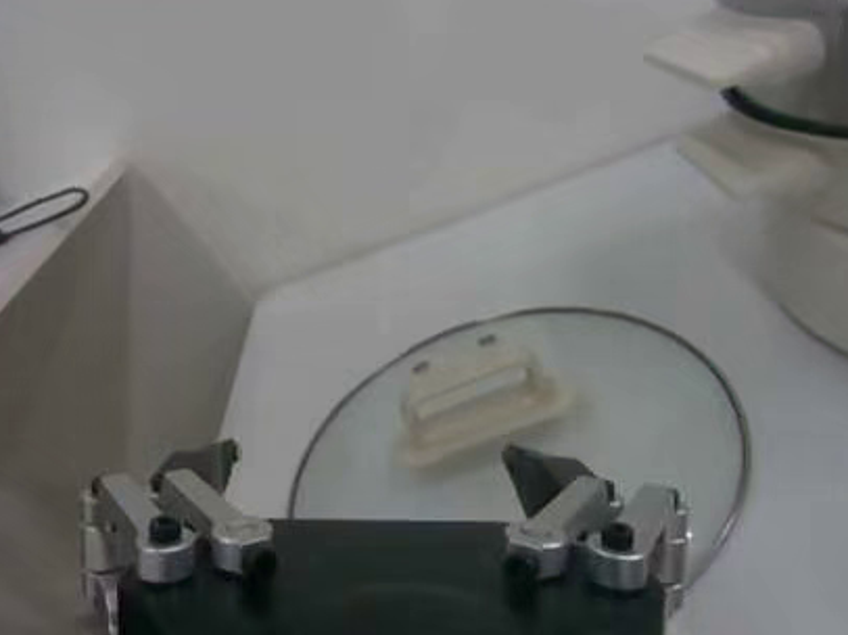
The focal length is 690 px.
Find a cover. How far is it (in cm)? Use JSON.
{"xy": [521, 422], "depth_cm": 39.9}
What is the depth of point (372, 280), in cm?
68.6
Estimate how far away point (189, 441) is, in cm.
87.4
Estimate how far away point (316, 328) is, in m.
0.65
